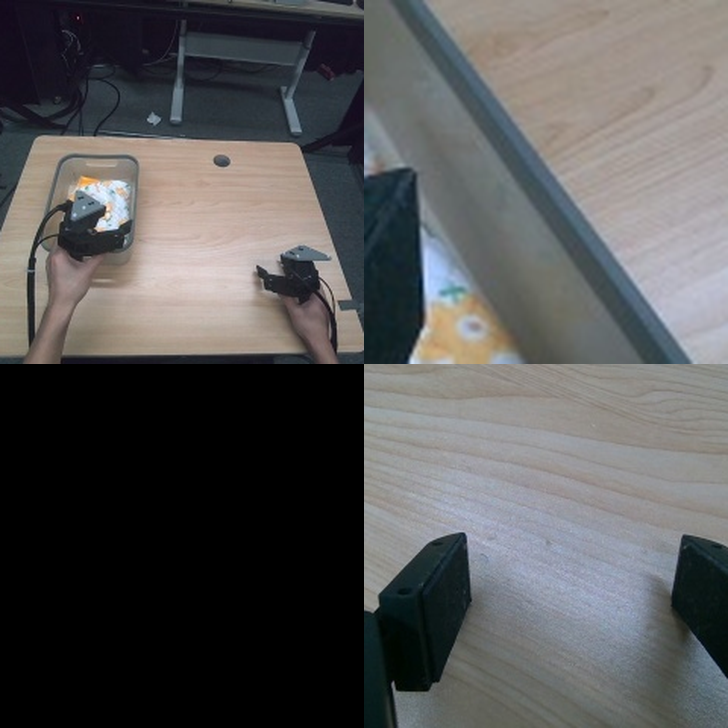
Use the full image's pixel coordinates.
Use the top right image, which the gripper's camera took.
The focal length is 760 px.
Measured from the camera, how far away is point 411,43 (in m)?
0.25

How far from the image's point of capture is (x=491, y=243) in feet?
0.81

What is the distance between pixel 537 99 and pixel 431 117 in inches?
3.53

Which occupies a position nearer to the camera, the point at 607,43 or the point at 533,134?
the point at 533,134

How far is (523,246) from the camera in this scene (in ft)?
0.72

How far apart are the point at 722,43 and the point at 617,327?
22.6 cm

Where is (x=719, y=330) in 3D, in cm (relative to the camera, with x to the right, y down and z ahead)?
(6.2, 5.3, 26.9)

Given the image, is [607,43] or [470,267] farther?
[607,43]

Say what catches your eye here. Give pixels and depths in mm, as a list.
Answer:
- grey plastic bin [561,271]: 200 mm

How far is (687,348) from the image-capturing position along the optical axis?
0.26 meters

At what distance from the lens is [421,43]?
0.790ft

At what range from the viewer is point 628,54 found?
36.2 cm

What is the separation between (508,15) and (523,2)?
0.043 ft

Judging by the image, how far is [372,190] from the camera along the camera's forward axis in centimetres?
9.6

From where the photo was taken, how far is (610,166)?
317mm

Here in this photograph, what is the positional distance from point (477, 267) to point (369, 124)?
0.297 feet

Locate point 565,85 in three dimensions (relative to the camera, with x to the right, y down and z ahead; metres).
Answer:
(0.009, -0.044, 0.347)
